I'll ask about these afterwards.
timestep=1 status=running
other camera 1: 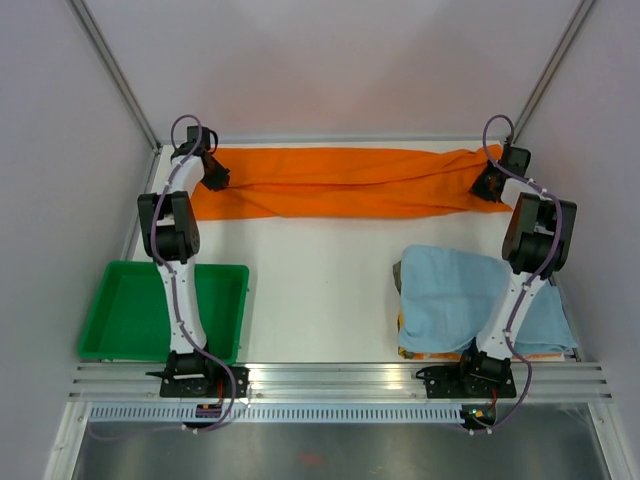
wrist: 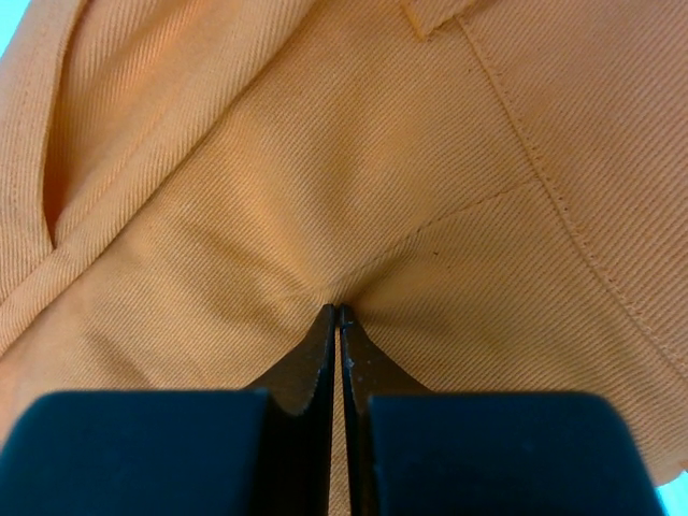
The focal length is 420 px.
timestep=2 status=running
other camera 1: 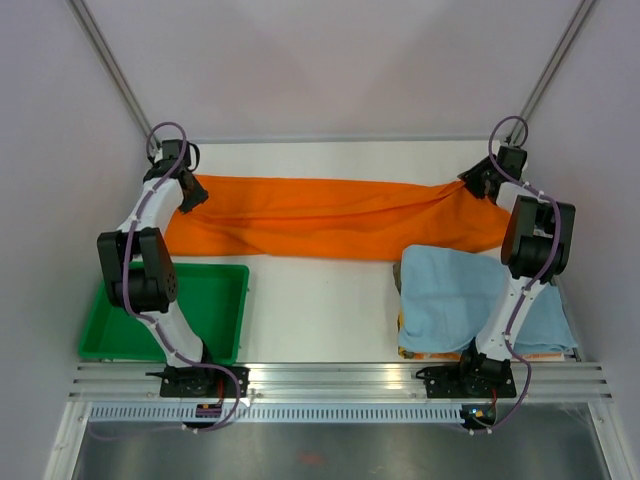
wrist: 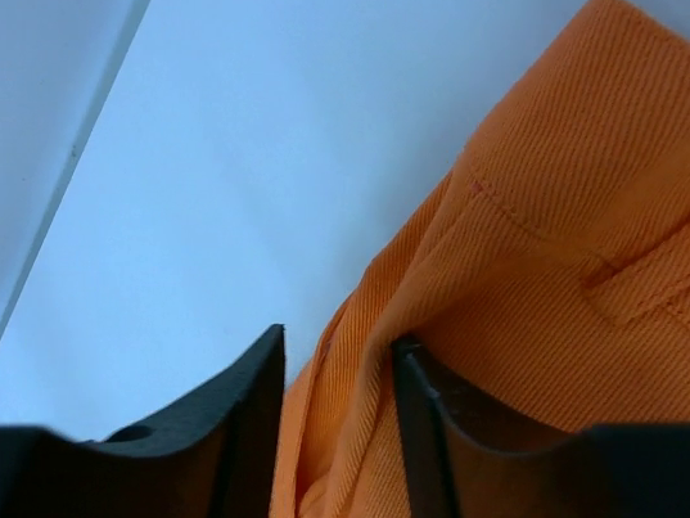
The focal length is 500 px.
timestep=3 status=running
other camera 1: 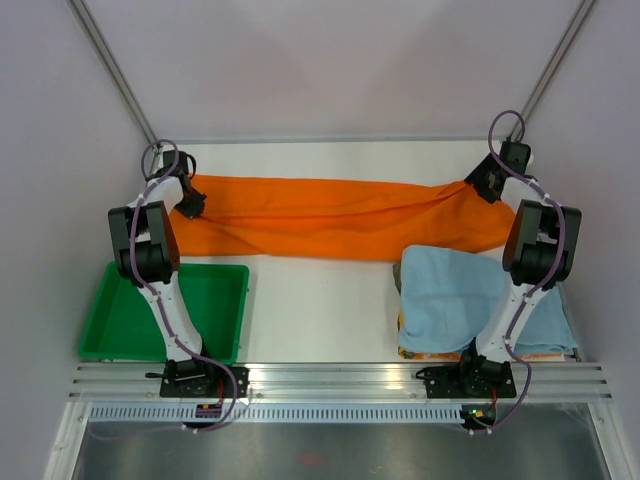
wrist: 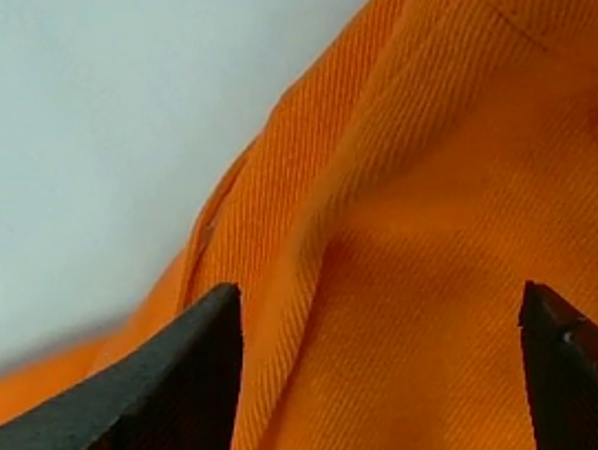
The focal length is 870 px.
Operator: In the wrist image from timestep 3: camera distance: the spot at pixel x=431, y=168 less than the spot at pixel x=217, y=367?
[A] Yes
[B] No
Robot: B
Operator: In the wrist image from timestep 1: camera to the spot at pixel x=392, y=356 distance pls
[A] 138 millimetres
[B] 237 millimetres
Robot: A
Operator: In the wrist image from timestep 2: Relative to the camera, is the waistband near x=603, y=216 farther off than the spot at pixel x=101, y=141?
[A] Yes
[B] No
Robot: B
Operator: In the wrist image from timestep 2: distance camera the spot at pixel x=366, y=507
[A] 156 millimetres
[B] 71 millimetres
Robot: A
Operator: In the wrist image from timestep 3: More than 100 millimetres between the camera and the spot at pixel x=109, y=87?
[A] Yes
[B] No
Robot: A
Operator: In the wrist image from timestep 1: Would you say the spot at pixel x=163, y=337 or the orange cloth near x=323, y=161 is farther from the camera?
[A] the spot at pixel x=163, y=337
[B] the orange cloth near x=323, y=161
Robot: A
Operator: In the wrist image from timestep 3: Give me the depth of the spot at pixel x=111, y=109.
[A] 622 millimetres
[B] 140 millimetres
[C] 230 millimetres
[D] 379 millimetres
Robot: C
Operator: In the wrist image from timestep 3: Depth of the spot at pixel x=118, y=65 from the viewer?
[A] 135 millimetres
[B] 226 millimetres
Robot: B
